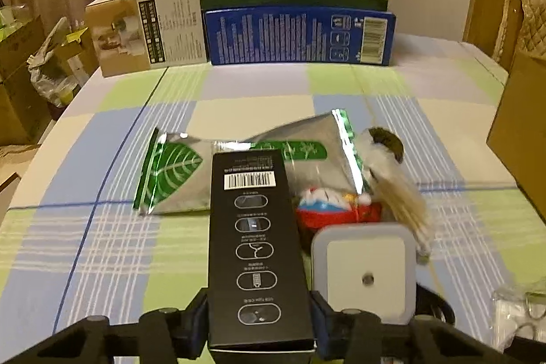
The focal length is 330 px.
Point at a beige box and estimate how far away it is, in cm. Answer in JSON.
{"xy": [147, 34], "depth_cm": 42.5}
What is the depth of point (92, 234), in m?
0.266
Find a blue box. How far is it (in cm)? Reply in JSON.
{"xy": [296, 36], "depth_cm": 43.0}
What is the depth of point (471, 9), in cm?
51.6
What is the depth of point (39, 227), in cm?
27.3
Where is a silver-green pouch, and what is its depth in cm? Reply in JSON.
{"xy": [181, 175], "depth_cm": 26.8}
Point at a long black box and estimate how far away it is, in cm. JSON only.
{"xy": [252, 246], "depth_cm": 14.8}
